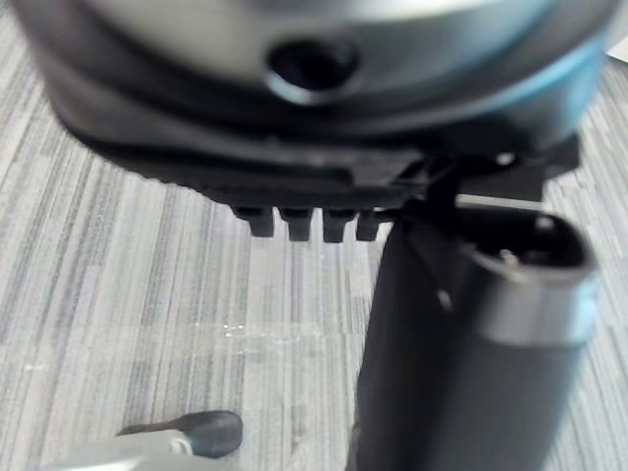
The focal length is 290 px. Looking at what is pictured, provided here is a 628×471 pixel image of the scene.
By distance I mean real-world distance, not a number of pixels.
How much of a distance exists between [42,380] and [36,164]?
432 millimetres

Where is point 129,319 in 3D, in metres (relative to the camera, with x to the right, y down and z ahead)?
(-0.373, 0.126, 0.551)

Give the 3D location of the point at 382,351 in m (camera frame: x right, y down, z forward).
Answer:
(0.012, 0.021, 0.062)

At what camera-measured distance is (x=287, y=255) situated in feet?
2.122

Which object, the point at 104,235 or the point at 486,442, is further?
the point at 104,235

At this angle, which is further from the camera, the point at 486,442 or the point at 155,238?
the point at 155,238

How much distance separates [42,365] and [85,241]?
0.230 m

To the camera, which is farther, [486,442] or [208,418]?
[208,418]

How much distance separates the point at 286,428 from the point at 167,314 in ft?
1.023

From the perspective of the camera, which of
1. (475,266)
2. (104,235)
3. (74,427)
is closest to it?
(475,266)

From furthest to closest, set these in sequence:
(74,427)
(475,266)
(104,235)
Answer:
(104,235), (74,427), (475,266)

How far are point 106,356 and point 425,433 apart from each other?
0.652 m

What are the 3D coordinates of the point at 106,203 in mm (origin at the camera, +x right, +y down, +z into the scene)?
(-458, -101, 606)

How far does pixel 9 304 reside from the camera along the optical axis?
513 mm

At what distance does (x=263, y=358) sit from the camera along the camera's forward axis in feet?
1.864

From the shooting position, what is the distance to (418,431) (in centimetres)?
5.4

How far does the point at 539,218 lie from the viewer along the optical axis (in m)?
0.049

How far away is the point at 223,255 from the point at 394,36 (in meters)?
0.622

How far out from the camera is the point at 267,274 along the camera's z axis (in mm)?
622

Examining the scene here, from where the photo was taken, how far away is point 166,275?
0.585 meters

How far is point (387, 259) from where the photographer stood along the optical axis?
0.065 m

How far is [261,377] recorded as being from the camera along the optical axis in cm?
55.9

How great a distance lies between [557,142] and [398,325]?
0.042m
